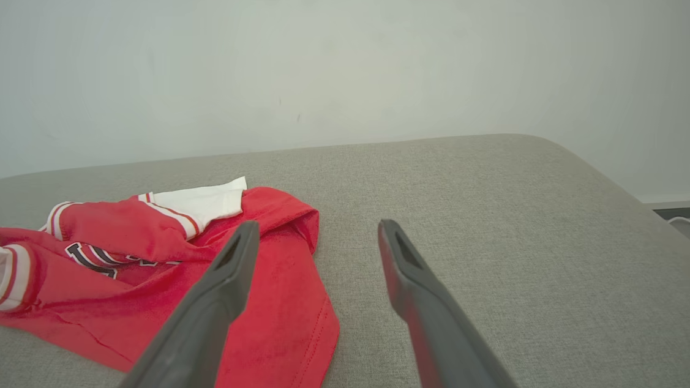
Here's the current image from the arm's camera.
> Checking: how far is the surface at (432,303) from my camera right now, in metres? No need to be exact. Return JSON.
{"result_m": 0.08}
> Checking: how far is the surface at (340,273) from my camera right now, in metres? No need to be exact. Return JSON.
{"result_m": 0.26}
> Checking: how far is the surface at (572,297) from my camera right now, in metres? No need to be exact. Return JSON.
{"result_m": 0.24}
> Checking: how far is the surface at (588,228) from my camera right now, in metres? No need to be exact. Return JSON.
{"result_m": 0.30}
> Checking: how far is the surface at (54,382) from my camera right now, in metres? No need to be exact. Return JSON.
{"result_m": 0.19}
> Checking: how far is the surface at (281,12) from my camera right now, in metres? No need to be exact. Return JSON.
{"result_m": 0.51}
